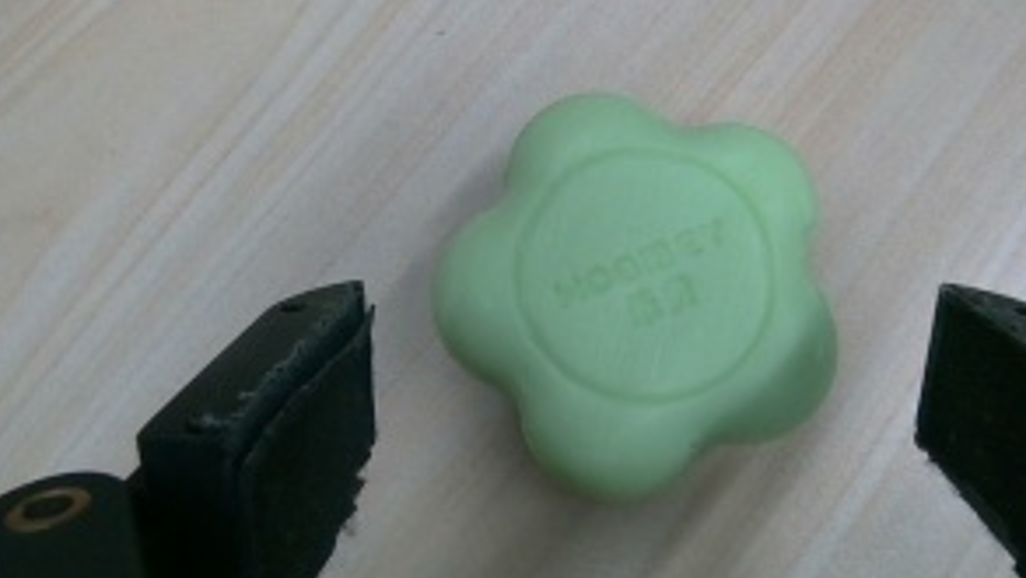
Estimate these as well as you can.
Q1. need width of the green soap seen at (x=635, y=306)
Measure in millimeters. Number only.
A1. 60

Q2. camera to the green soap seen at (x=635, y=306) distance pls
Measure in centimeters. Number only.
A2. 11.3

